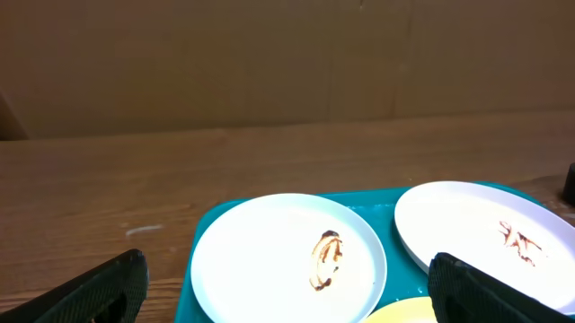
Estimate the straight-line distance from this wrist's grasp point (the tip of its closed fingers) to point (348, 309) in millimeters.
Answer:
190

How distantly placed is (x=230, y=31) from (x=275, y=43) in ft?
0.274

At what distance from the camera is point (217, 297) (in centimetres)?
25.8

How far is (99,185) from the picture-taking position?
0.439 meters

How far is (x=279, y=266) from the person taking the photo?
295 mm

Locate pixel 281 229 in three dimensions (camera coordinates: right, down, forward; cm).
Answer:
(-0.7, 7.7, 33.9)

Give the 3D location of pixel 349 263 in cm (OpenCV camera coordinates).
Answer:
(6.2, 10.2, 29.5)

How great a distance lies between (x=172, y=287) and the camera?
283 mm

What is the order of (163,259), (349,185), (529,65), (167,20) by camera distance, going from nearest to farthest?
(163,259)
(349,185)
(167,20)
(529,65)

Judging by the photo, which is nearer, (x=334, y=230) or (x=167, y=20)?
(x=334, y=230)

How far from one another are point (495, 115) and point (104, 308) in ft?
2.612

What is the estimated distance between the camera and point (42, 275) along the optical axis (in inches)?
11.65

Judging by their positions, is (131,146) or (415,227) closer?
(415,227)

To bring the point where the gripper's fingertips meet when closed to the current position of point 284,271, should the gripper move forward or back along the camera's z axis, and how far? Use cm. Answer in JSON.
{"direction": "forward", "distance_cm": 19.4}

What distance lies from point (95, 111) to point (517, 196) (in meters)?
0.733

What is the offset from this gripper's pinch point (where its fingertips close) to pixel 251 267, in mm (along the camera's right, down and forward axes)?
(-36, 72, 197)

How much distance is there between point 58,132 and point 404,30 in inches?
29.03

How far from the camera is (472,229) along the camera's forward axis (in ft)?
1.098

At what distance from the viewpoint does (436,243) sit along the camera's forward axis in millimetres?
317

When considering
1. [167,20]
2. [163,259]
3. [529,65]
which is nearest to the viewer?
[163,259]

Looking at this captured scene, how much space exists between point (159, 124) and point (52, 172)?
0.206 meters

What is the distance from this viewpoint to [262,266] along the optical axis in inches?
11.61

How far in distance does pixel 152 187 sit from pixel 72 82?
0.320 meters

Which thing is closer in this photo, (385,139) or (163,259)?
(163,259)

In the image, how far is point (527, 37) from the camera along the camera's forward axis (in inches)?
22.80

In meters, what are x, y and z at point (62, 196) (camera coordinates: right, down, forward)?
(-0.322, 0.049, 0.413)

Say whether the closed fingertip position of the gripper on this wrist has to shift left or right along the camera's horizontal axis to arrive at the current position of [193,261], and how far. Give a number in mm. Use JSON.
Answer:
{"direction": "left", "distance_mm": 89}
